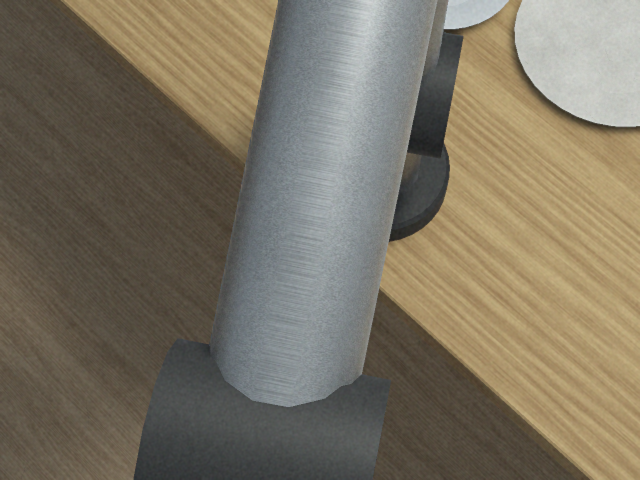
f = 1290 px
* **3D dist the spot at (33, 381) to the spot at (384, 81) (m):** 1.31
* **the spot at (527, 47) depth value (m):** 1.35
* **the spot at (33, 381) depth from viewpoint (m):** 1.86
